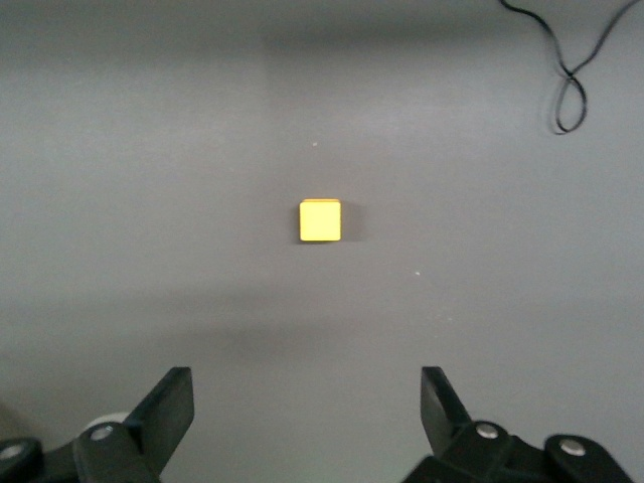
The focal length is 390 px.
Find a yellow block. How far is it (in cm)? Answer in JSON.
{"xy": [320, 215], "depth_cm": 51.6}
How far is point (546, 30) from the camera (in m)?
0.505
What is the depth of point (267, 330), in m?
0.589
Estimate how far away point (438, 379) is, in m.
0.135
